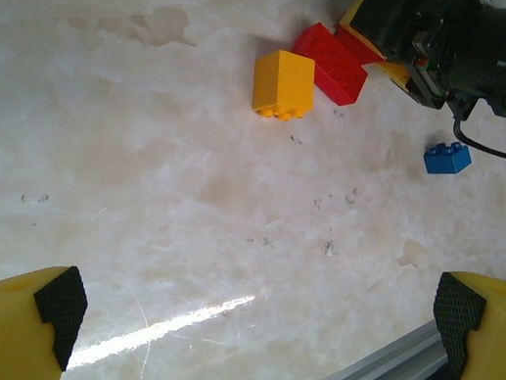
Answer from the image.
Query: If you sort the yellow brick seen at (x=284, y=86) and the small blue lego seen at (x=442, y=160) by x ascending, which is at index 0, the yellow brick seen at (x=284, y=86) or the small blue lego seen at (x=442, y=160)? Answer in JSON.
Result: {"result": "the yellow brick"}
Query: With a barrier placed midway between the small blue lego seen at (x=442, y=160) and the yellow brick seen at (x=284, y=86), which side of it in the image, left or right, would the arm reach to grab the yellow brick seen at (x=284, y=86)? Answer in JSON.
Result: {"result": "left"}
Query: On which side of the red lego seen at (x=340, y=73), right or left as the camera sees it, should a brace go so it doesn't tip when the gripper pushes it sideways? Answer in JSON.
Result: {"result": "right"}
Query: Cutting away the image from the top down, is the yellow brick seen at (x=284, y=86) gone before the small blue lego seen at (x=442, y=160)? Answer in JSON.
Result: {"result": "yes"}
